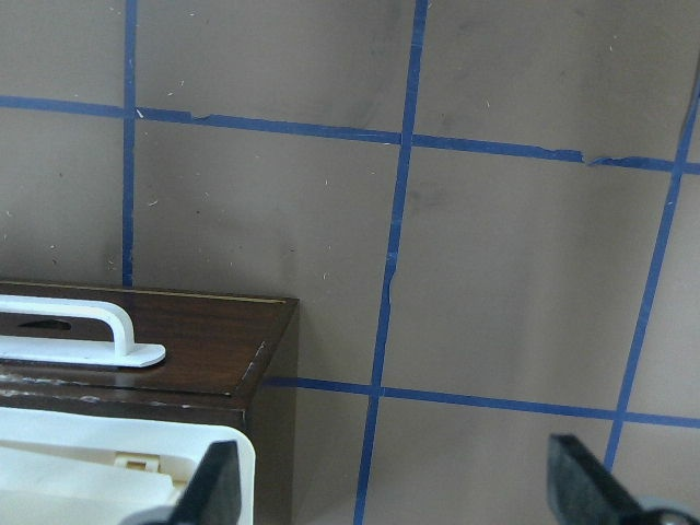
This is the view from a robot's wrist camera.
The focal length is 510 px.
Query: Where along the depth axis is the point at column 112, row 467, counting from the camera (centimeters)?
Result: Somewhere near 26.1 centimeters.
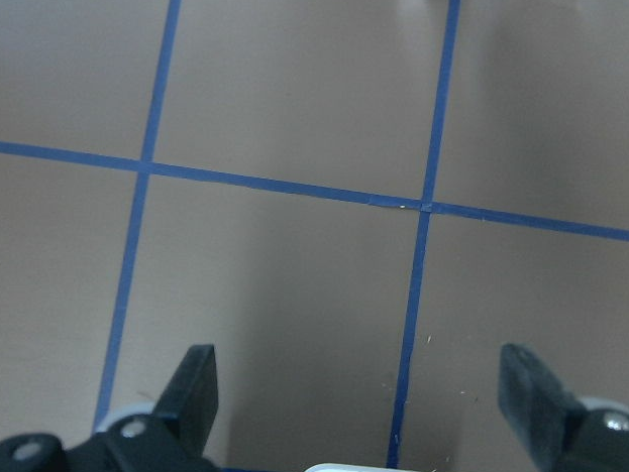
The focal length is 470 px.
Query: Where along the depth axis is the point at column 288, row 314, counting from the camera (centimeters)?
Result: Somewhere near 39.4 centimeters.
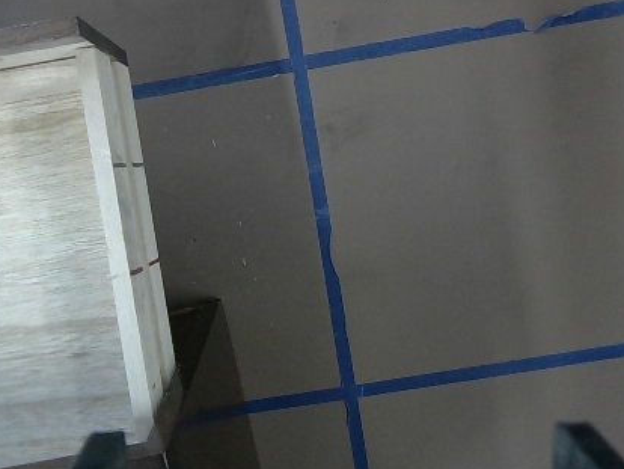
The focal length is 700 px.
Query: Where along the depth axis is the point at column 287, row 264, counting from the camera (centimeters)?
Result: Somewhere near 49.7 centimeters.
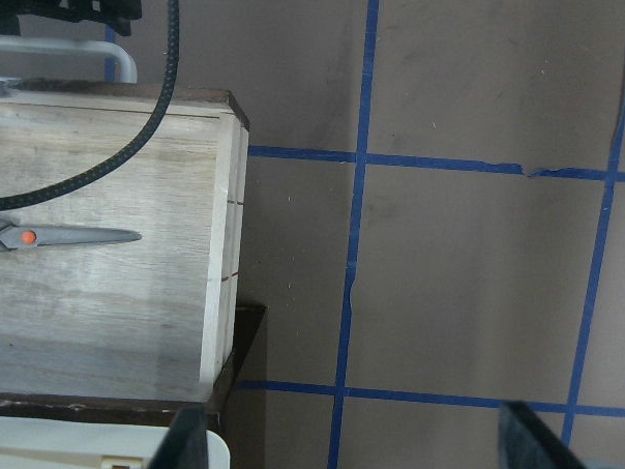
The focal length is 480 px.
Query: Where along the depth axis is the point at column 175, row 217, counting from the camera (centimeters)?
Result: Somewhere near 35.7 centimeters.
